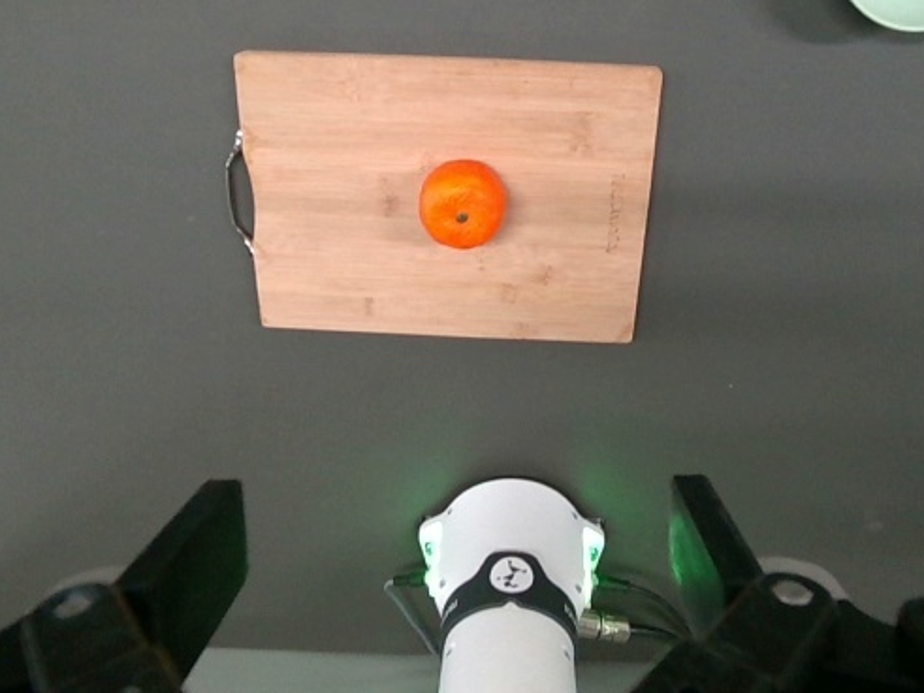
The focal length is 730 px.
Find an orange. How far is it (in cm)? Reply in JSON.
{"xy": [465, 198], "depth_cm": 54.7}
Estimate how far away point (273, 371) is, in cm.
67.7
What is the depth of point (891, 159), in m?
0.591
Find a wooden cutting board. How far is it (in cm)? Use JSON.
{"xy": [347, 132], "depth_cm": 58.1}
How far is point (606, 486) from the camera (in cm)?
71.7
